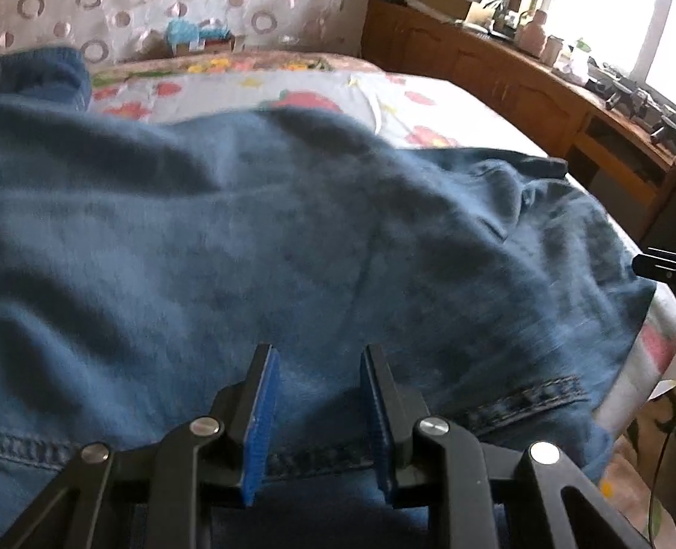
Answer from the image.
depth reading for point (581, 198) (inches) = 11.2
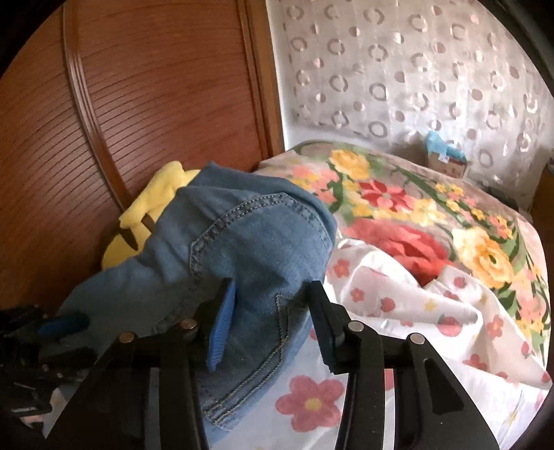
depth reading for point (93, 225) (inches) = 19.5
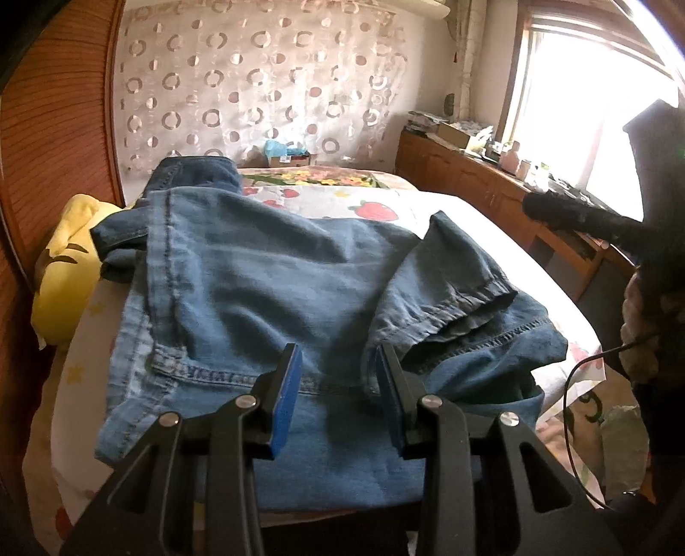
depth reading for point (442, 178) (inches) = 68.9
